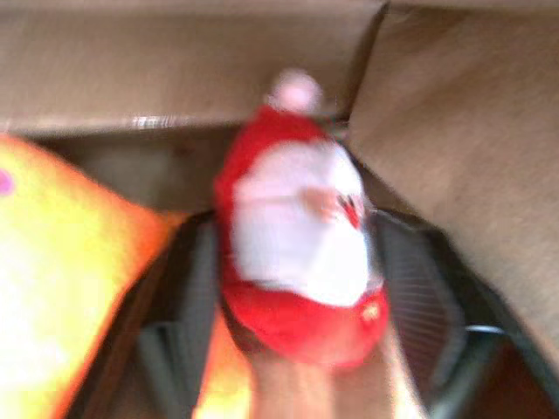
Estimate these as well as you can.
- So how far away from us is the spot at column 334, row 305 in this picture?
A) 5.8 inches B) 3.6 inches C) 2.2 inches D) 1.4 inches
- B
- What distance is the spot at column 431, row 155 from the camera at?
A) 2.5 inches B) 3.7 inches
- B
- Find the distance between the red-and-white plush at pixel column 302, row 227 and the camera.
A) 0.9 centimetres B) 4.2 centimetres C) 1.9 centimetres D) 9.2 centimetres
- D
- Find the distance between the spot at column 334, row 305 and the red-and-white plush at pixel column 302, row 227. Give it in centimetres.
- 2.2 centimetres
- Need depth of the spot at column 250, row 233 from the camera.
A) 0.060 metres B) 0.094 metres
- B
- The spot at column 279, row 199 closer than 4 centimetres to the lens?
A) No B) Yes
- A
